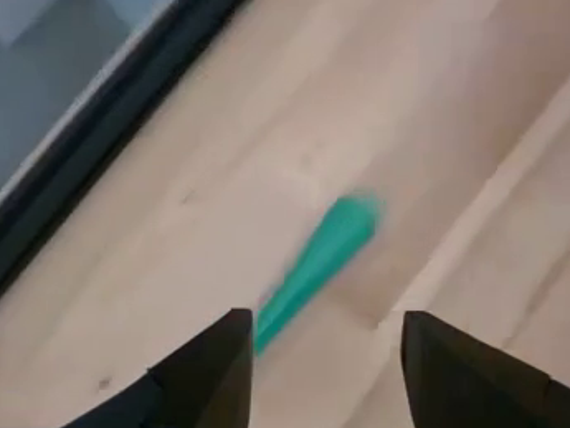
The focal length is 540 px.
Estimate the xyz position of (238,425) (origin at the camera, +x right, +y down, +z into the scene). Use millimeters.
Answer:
(-8, 36, 88)

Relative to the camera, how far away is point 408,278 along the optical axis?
0.235 meters

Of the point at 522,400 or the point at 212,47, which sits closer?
the point at 522,400

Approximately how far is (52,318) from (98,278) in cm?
2.9

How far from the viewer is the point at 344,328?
0.761ft

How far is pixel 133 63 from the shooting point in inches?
9.92

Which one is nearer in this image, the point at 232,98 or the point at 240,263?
the point at 240,263

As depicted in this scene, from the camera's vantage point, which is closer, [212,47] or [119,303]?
[119,303]

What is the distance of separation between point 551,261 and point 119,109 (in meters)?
0.203

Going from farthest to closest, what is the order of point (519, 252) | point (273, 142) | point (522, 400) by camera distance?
point (273, 142), point (519, 252), point (522, 400)

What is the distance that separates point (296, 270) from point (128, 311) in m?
0.080

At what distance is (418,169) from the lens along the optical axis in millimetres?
246

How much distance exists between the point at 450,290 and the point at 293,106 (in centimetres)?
11.1

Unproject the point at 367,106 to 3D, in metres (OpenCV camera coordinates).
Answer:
(0.038, -0.050, 0.256)

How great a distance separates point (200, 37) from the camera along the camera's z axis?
0.863ft

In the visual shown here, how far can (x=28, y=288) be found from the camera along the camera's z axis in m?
0.248

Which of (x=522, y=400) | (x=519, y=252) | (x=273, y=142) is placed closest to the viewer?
(x=522, y=400)

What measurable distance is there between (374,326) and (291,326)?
0.117 ft

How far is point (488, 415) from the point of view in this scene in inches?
2.69

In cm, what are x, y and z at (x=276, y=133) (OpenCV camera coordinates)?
(-0.4, -3.8, 25.7)

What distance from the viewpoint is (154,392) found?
0.223 feet

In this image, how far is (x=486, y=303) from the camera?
229 millimetres
